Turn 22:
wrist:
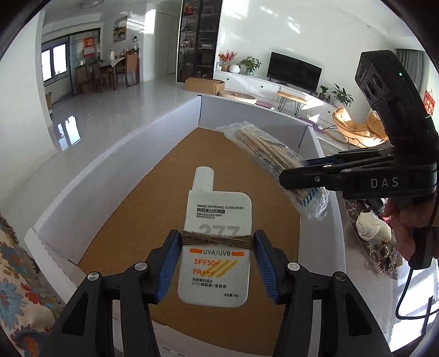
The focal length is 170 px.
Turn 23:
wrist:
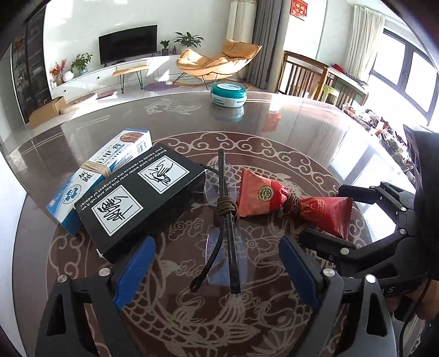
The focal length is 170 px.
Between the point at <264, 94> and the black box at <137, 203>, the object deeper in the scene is the point at <264, 94>.
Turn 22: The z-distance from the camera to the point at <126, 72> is 2.6 m.
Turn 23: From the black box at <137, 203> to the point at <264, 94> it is 0.4 m.
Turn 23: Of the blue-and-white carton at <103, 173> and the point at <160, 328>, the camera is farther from the blue-and-white carton at <103, 173>.
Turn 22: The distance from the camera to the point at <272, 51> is 1.9 m.
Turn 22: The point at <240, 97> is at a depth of 2.3 m.
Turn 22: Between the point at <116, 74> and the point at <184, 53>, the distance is 1.7 m.
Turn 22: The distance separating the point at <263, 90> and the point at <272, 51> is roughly 0.8 m.
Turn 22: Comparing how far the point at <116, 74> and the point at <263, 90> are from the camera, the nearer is the point at <263, 90>.
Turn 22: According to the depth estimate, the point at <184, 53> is 2.3 m from the camera.
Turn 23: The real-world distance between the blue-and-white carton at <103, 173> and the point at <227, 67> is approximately 1.6 m.
